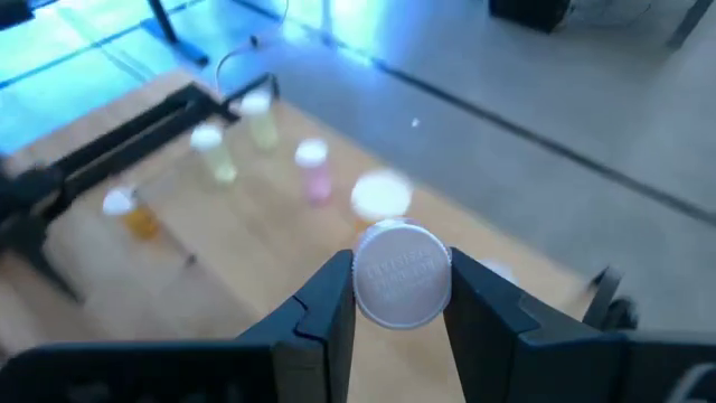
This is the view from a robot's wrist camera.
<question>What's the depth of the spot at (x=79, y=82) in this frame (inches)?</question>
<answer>80.6 in</answer>
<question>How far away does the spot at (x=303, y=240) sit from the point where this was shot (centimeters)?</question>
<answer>33.7 cm</answer>
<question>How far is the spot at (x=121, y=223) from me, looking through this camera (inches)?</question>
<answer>20.7 in</answer>
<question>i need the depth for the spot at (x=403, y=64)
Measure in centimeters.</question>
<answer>220.2 cm</answer>
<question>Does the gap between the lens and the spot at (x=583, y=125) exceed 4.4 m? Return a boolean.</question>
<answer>false</answer>
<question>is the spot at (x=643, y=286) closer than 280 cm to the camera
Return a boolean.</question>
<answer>true</answer>
